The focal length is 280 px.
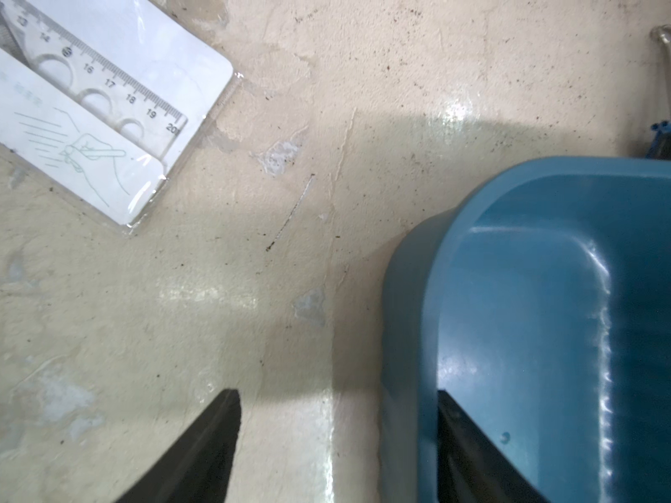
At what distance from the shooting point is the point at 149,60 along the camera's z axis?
11.6 centimetres

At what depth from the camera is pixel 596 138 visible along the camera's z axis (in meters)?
0.158

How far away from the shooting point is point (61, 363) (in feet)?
0.391

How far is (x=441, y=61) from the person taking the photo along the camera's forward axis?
143 mm

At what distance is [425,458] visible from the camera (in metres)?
0.075

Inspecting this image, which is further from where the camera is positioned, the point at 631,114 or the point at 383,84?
the point at 631,114

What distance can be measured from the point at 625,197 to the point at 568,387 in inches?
4.00

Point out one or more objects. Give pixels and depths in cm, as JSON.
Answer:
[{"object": "ruler pack", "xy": [78, 101], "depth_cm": 11.2}, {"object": "box", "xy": [600, 304], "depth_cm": 15.5}]

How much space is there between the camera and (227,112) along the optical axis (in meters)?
0.128

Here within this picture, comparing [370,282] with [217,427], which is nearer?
[217,427]

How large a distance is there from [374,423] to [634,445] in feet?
0.463

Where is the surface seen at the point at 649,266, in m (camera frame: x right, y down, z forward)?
(0.157, 0.007, 0.138)

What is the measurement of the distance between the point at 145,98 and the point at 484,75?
0.163 m

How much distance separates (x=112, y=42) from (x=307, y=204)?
0.098m

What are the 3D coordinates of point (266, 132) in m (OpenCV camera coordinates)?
(-0.032, -0.052, 0.131)

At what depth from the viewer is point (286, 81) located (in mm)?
132

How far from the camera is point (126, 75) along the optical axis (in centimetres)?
11.4

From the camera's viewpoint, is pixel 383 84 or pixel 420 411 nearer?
pixel 420 411
